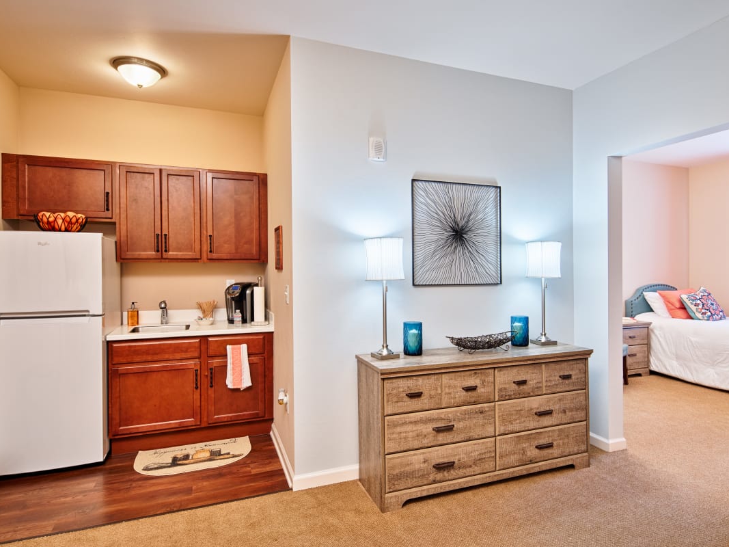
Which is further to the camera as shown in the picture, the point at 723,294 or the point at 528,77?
the point at 723,294

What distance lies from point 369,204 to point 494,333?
1.31 metres

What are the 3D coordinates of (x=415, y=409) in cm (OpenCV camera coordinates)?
(28, 76, 232)

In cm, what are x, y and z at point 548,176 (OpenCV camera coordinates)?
(141, -74, 324)

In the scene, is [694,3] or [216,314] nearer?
[694,3]

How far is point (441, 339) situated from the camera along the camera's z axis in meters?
2.85

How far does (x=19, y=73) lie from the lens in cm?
294

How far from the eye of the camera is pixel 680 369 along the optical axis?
4852mm

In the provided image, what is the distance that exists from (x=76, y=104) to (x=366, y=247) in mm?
2801

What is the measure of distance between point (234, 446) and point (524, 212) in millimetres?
2788

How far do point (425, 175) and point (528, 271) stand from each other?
0.99 metres

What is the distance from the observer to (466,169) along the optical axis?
2.95 metres

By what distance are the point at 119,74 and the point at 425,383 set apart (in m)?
3.02

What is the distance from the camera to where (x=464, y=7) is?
2253 millimetres

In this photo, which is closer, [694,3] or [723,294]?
[694,3]

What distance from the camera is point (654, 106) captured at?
277cm

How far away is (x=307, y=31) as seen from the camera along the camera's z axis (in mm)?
2426

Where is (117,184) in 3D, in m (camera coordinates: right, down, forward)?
(-1.92, -0.69, 3.14)

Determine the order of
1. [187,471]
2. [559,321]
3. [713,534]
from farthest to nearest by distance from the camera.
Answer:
1. [559,321]
2. [187,471]
3. [713,534]

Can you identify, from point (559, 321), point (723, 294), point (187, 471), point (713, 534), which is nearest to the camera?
point (713, 534)

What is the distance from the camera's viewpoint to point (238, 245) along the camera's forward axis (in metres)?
3.49

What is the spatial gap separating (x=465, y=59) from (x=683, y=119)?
138 cm

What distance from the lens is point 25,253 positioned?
2.56 meters
